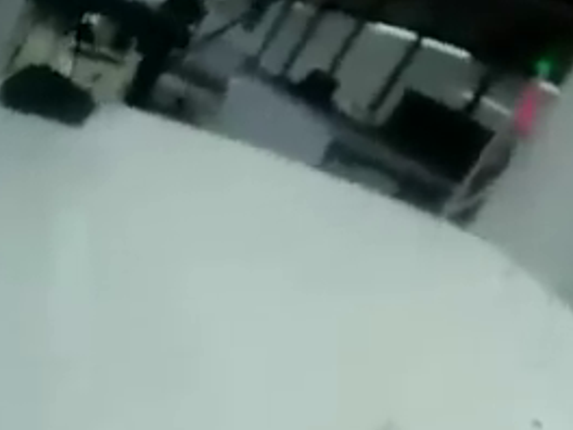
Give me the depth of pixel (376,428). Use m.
Roughly 0.188 m.
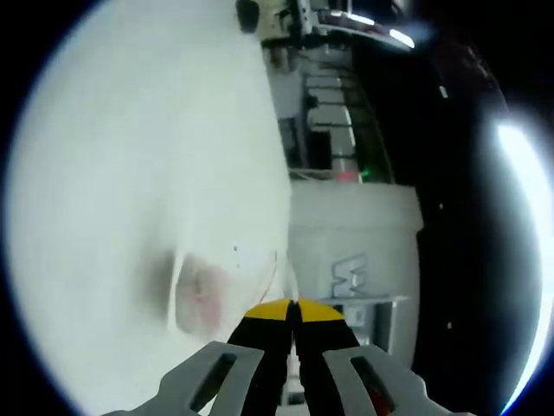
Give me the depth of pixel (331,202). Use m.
Roughly 2.789 m.
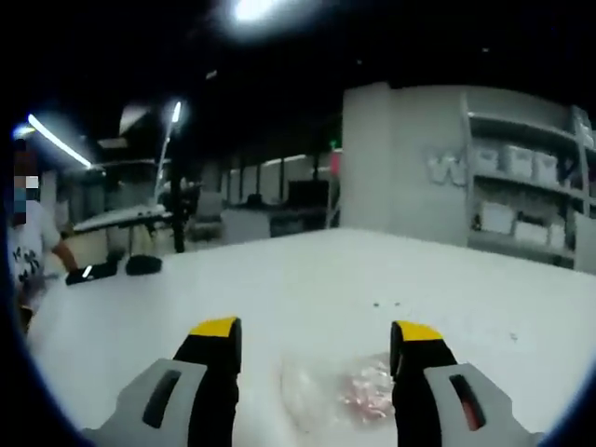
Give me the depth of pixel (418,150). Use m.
Roughly 2.189 m.
